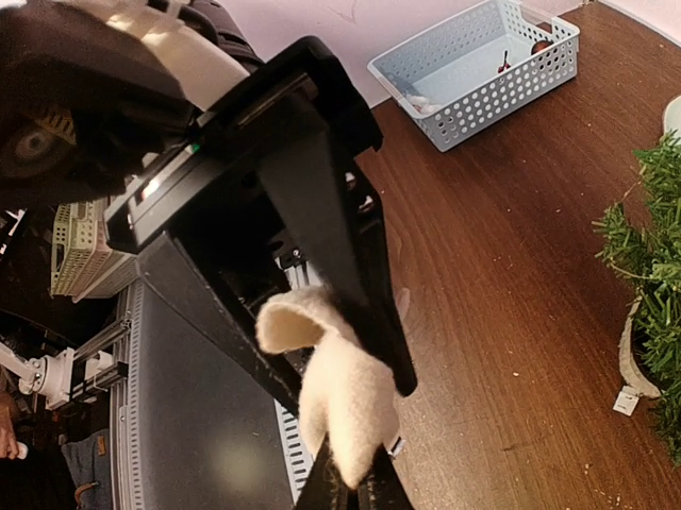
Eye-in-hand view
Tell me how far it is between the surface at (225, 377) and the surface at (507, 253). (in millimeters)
421
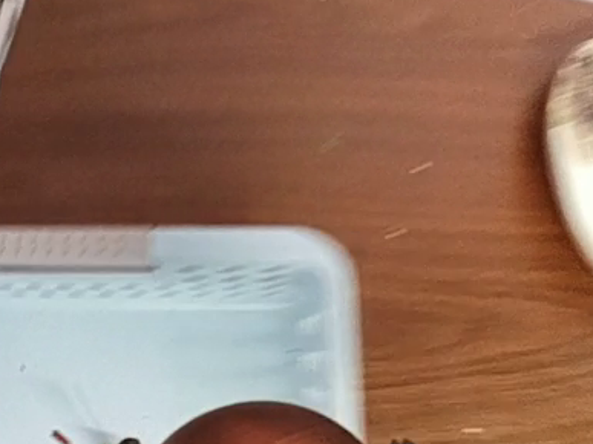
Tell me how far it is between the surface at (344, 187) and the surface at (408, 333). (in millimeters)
86
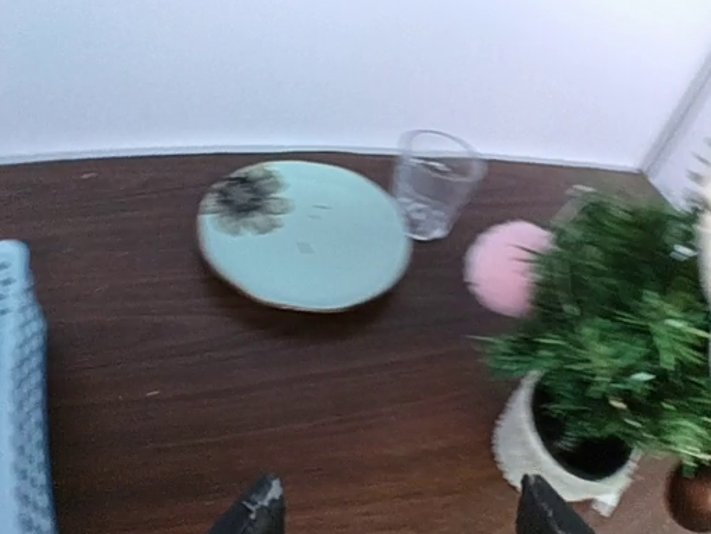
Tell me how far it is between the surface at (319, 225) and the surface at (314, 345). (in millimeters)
133
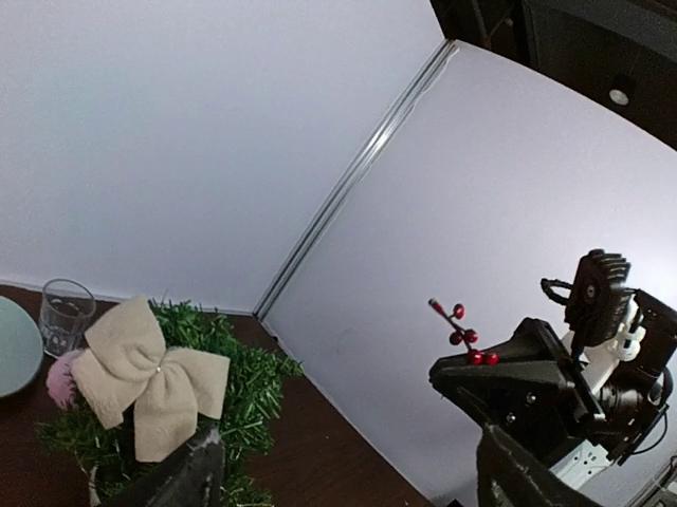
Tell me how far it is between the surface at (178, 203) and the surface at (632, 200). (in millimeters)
929
